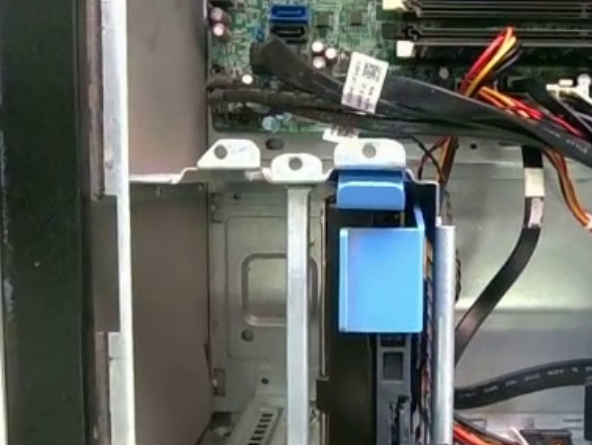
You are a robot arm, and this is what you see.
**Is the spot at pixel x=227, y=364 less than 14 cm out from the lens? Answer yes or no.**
no

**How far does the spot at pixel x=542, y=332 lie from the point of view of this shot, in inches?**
Estimated at 11.9 in.

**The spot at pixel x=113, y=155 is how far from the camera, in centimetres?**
That's 14.7 cm.

